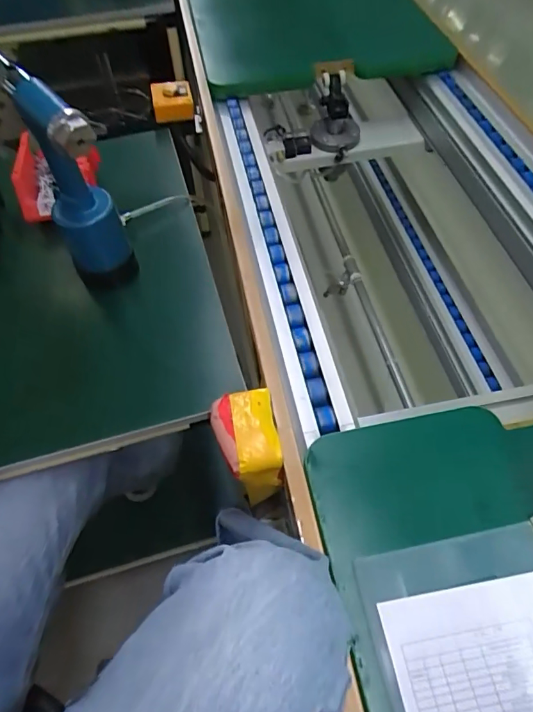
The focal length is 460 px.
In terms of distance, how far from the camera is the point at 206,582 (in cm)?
29.7

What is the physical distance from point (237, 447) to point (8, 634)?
31.3 centimetres

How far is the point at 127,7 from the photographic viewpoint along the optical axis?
4.922 feet

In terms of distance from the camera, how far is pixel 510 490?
43.7 cm

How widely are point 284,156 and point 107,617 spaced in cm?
107.5

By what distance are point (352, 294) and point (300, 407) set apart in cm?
88.3

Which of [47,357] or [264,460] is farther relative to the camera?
[47,357]

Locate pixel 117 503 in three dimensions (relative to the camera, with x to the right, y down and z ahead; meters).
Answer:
(-0.443, 0.438, 1.368)

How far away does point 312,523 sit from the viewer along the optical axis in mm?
434

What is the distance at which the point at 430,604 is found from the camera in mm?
386

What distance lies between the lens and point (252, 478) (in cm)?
47.9

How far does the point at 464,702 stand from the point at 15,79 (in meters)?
0.696

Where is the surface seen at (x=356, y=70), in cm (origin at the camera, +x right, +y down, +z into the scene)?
(18.9, -59.7, 96.3)

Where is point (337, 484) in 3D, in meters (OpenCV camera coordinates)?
(0.069, 0.126, 0.451)

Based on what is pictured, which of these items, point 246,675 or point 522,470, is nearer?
point 246,675

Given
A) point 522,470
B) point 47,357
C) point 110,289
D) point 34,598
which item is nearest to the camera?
point 522,470

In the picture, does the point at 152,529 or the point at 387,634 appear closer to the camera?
the point at 387,634

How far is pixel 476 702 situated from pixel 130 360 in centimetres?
66.1

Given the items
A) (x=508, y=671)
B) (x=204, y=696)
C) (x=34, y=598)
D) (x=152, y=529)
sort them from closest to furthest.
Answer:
(x=204, y=696) < (x=508, y=671) < (x=34, y=598) < (x=152, y=529)

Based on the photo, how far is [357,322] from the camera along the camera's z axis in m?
1.412

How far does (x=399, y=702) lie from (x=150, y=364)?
23.75 inches

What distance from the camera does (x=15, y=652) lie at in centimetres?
48.8

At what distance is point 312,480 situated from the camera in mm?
453
